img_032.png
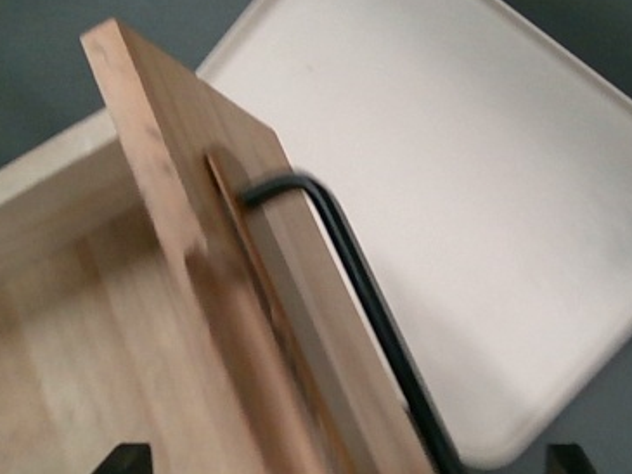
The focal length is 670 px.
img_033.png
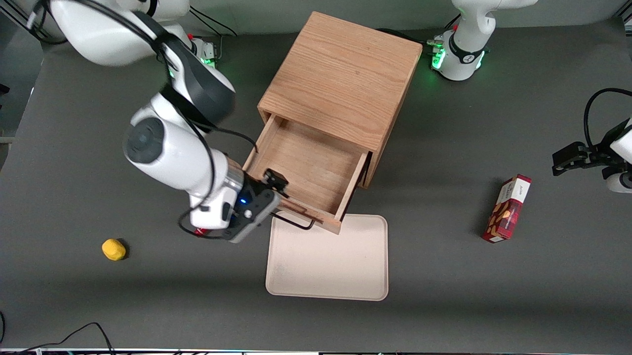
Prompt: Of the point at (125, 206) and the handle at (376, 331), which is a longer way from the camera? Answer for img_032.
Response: point at (125, 206)

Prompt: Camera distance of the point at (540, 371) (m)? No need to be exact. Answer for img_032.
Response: 0.46

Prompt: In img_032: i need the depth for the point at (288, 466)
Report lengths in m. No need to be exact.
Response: 0.17

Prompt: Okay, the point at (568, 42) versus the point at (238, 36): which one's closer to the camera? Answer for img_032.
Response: point at (568, 42)

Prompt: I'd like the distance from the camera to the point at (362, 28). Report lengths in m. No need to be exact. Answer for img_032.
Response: 0.52

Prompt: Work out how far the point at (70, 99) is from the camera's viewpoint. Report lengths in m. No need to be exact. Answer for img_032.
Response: 0.61

